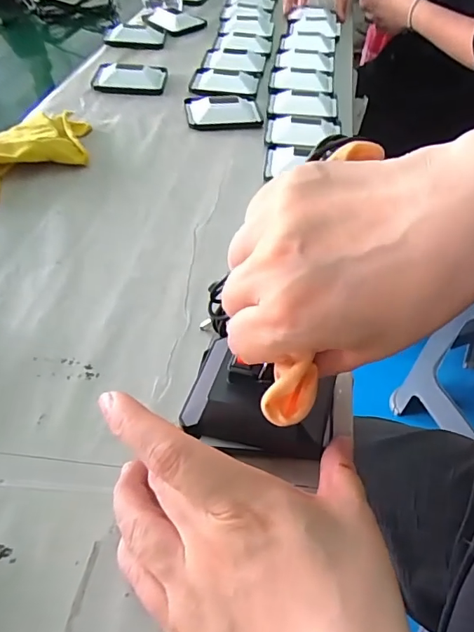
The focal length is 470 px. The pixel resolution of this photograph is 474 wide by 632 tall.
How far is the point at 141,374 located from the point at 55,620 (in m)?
0.128

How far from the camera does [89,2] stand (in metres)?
0.829

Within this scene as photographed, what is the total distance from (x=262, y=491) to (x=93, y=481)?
10.4 centimetres

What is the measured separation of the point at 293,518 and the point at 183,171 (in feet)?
1.178

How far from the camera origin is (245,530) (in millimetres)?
167

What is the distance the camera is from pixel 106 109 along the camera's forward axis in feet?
1.786

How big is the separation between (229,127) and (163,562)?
1.456ft

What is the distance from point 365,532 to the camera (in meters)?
0.175

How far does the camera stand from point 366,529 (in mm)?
176

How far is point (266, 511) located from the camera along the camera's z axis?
0.559 feet

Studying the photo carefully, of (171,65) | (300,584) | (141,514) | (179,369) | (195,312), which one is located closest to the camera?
(300,584)

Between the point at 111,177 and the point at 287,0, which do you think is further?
the point at 287,0

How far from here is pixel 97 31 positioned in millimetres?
808

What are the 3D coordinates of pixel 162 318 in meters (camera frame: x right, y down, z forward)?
(-0.048, 0.002, 0.319)

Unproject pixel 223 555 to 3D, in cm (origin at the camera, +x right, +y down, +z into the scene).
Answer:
(-0.5, 8.8, 16.8)

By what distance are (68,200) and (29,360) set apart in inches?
6.81

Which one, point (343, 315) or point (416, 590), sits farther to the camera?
point (416, 590)

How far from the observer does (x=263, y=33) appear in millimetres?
717

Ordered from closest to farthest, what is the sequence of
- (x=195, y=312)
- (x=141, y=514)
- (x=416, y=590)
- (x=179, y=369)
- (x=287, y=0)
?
(x=141, y=514)
(x=179, y=369)
(x=195, y=312)
(x=416, y=590)
(x=287, y=0)

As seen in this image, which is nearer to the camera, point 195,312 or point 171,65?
point 195,312

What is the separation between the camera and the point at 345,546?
6.55 inches

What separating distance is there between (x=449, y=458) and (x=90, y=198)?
0.393 meters

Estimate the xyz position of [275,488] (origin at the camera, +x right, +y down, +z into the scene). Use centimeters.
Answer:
(1.5, 6.8, 17.8)
